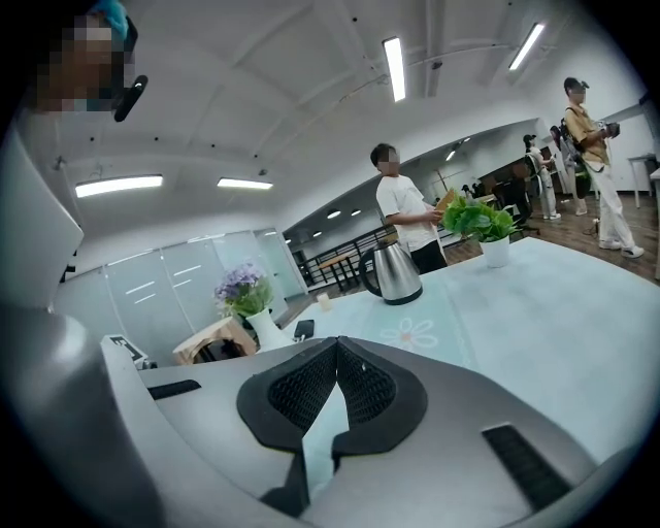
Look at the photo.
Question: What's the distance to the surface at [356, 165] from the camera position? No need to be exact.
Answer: 3.3 meters

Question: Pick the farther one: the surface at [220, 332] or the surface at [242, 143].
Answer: the surface at [242, 143]

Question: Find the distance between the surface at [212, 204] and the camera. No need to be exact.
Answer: 3.1 meters

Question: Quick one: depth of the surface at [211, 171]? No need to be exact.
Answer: 2.4 meters

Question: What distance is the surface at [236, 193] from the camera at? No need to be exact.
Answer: 3.4 meters

